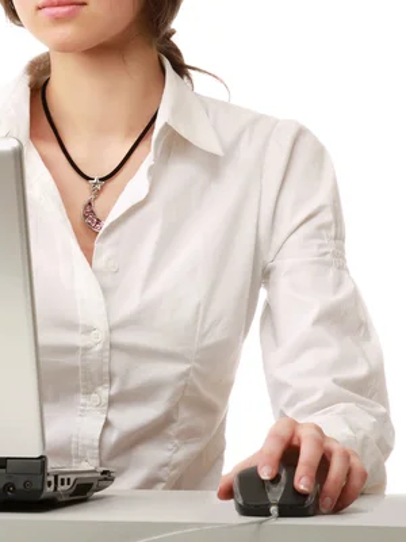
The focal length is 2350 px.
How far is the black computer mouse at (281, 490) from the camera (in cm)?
177.2
